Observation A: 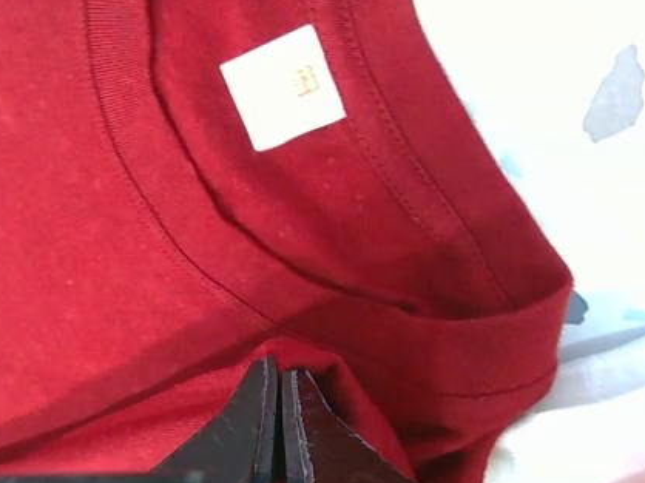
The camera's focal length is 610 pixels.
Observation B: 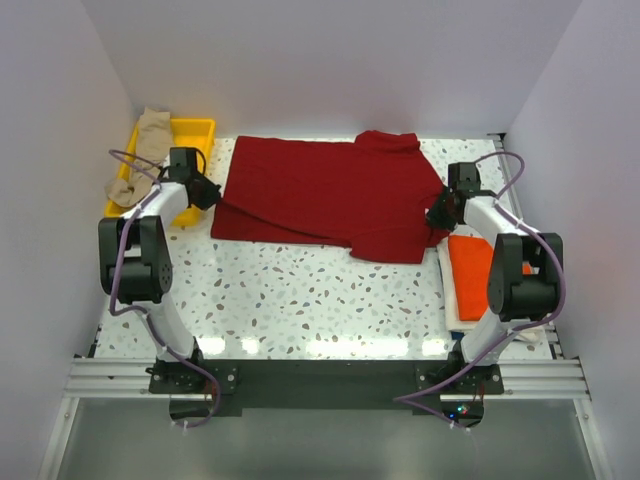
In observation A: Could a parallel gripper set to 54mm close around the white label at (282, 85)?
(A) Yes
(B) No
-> A
